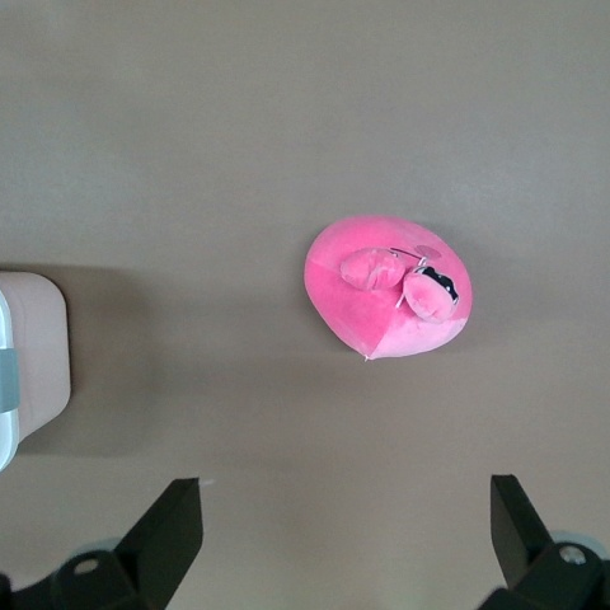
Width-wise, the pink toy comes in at 17.3cm.
